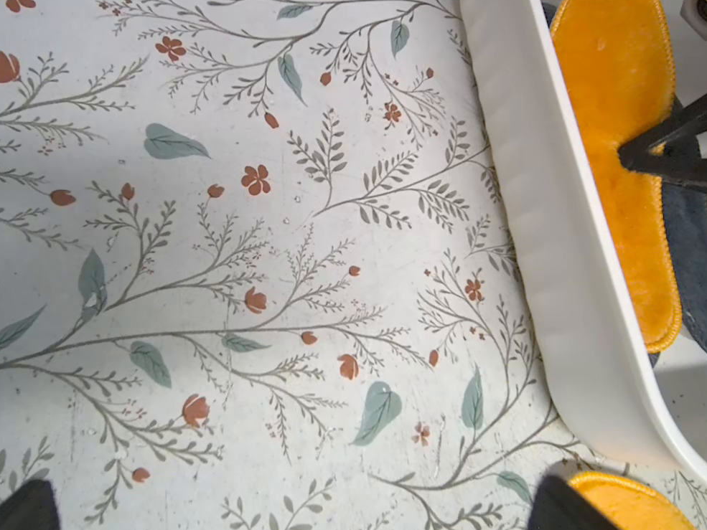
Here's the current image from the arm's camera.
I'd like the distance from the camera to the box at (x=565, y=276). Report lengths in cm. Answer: 27.7 centimeters.
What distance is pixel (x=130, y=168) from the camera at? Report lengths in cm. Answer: It's 21.6 centimeters away.
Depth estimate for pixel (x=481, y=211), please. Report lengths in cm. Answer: I'd estimate 32.2 centimeters.
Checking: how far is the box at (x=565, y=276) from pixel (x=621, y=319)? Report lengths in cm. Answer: That's roughly 4.0 centimeters.
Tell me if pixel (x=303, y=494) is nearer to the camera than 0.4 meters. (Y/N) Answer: Y
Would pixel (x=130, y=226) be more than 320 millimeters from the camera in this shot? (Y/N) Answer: N
